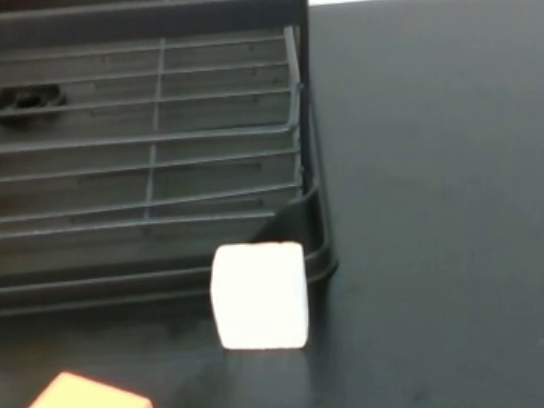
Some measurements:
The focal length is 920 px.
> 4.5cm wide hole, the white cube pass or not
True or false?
True.
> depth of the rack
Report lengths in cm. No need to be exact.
About 42cm.
